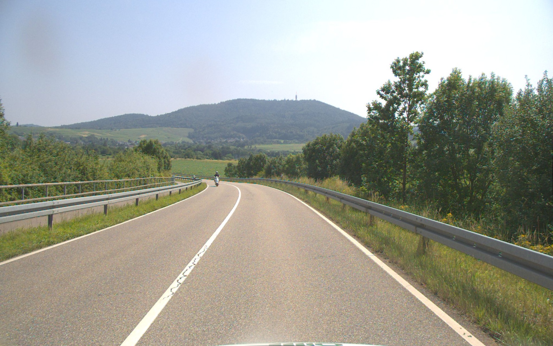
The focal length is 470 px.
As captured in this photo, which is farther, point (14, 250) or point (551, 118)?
point (551, 118)

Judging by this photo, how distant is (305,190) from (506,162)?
18044mm

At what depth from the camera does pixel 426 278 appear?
642 cm

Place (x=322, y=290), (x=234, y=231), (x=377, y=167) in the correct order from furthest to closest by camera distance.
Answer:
(x=377, y=167) > (x=234, y=231) > (x=322, y=290)

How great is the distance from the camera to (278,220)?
14.3m

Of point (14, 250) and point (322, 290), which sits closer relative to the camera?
point (322, 290)

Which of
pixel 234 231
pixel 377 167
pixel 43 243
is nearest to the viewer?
pixel 43 243

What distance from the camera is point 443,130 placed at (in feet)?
59.9

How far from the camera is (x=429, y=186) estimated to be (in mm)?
17833

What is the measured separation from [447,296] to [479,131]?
13102mm

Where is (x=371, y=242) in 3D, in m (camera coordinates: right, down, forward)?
(1.87, 1.43, 9.64)

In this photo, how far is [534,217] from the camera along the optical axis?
30.0 feet

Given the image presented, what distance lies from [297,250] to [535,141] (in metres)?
5.86

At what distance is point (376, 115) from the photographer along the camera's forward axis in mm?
20331

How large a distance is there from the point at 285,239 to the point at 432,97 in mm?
11232

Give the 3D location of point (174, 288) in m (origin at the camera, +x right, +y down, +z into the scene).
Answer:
(-1.36, 1.43, 5.92)

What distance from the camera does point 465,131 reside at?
57.6 feet

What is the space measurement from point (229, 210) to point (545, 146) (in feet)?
37.5

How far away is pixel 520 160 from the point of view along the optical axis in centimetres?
1024

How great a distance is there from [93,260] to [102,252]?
2.59 ft

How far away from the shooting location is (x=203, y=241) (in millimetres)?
10010

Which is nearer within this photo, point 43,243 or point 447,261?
point 447,261

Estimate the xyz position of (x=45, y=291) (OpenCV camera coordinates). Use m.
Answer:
(-2.91, 1.43, 5.77)
